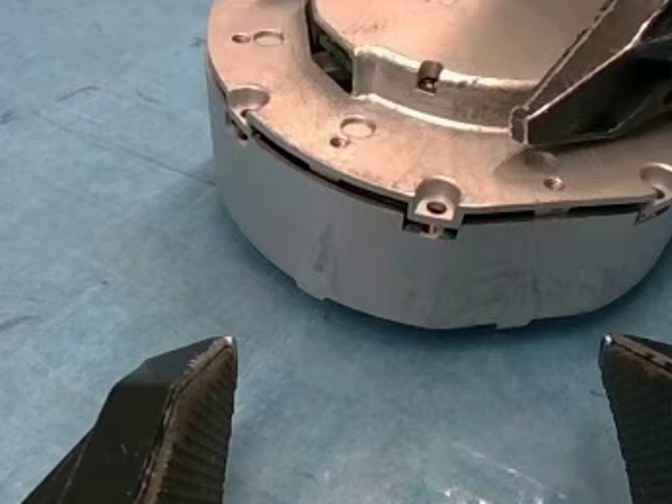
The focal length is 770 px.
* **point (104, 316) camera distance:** 13.4 cm
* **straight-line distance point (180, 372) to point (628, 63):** 7.2 cm
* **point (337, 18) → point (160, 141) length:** 6.4 cm
